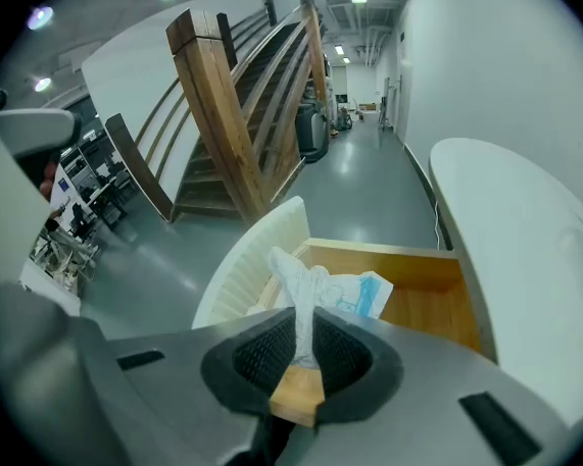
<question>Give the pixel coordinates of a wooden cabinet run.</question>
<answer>No wooden cabinet run in view</answer>
<question>Looking at this photo, what's the depth of the open drawer located at 429,256 in centimetres?</question>
<answer>16.6</answer>
